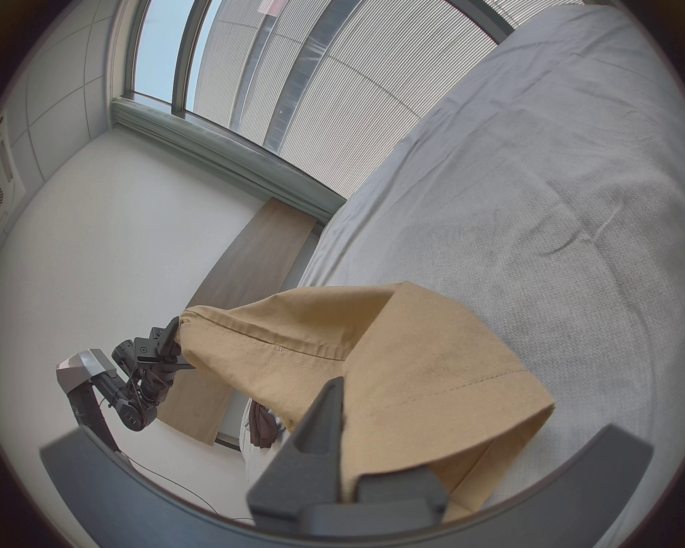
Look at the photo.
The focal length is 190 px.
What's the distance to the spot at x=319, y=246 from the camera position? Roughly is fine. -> 1181 millimetres.
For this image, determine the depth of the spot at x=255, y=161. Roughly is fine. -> 1101 millimetres.
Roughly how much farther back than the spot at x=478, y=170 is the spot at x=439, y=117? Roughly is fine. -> 260 millimetres.
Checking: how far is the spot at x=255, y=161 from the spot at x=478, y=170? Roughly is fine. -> 1319 millimetres.
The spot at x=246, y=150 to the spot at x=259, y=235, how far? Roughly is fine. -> 589 millimetres.
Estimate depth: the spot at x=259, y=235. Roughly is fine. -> 1163 millimetres.
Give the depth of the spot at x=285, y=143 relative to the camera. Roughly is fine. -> 1130 millimetres.
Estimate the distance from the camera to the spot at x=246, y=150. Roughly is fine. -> 1068 millimetres.
